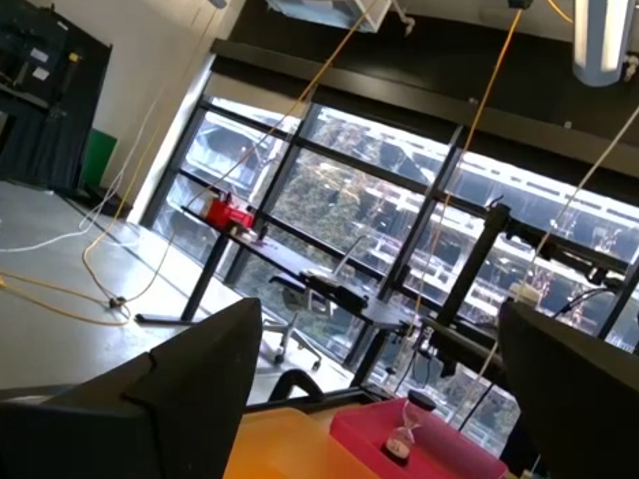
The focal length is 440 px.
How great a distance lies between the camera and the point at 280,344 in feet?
11.171

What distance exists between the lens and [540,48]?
10.949 feet

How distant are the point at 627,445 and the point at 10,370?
222.9 cm

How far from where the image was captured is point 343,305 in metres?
2.108

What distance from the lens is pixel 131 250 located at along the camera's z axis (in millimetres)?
4122

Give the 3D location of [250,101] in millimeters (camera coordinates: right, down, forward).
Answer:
(-714, -1437, 4642)

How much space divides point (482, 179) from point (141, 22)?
3.807m

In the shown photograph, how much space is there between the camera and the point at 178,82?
16.550 feet

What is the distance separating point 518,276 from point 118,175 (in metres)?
4.271

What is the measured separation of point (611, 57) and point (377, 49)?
2.336m

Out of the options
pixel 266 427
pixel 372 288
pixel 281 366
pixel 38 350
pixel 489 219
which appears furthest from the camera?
pixel 372 288

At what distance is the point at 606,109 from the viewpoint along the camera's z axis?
3.062 metres

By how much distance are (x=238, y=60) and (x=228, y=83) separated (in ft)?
0.865

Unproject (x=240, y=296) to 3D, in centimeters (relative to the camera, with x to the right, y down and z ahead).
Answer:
(-75.6, 55.6, 432.2)

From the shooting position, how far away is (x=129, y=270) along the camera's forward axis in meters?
3.558

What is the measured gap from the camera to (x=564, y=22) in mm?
3055

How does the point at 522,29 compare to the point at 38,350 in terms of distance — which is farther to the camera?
the point at 522,29

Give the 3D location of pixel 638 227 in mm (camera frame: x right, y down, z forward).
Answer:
(2206, -85, 2944)

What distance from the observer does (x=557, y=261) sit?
1.238 metres

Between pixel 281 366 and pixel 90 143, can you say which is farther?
pixel 90 143

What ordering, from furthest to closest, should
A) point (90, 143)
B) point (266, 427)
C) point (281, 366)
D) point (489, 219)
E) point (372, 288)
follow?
1. point (90, 143)
2. point (372, 288)
3. point (281, 366)
4. point (489, 219)
5. point (266, 427)

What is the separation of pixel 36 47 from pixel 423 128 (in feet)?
9.015

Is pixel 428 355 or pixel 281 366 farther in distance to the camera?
pixel 281 366
